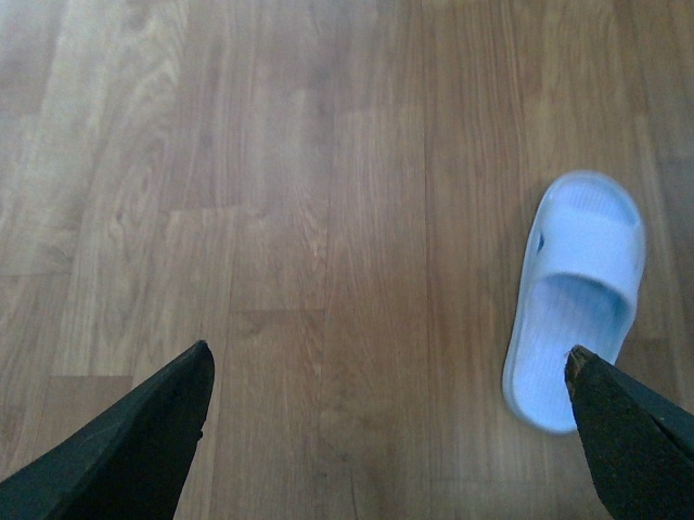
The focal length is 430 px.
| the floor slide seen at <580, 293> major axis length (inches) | 9.9 |
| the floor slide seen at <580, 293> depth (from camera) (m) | 0.392 |
